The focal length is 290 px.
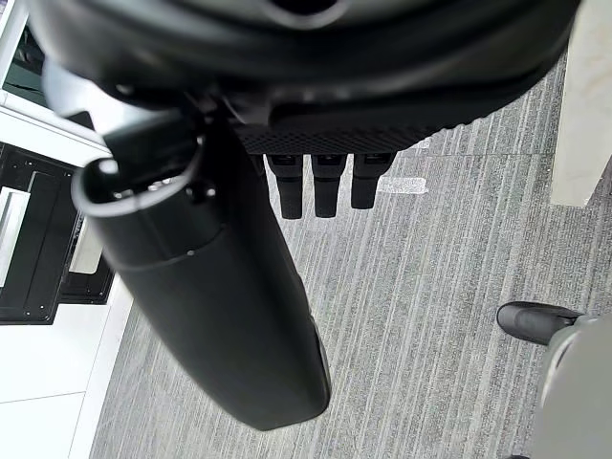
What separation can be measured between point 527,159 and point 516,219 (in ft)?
0.410

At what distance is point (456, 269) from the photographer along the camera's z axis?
62.4cm

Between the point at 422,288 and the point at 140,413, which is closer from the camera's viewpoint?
the point at 422,288

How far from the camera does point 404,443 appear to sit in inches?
24.54

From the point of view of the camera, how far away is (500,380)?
54.0 centimetres

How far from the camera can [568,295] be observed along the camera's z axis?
0.502 m

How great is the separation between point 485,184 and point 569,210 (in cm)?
15.3

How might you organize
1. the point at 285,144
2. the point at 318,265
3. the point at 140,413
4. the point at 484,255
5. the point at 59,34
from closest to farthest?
the point at 59,34 < the point at 285,144 < the point at 484,255 < the point at 318,265 < the point at 140,413

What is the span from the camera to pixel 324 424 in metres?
0.763

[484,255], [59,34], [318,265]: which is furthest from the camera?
[318,265]

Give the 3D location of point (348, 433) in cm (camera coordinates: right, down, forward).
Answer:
(9.5, 50.0, 71.0)

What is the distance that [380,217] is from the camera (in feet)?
2.527

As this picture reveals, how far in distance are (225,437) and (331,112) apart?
110.5cm

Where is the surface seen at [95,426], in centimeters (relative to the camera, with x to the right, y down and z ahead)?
(-87.8, 79.3, 115.4)

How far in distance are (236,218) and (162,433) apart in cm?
140.5

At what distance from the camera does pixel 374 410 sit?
67.9 centimetres

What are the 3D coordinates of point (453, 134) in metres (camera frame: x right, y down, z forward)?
(0.341, -0.233, 0.684)

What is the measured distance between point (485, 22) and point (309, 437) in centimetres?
95.5

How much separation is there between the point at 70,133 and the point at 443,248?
141.5 cm

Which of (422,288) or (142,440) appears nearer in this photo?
(422,288)

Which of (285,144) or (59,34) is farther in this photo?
(285,144)

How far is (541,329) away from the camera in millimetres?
450

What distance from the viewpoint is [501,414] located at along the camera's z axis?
1.731 feet
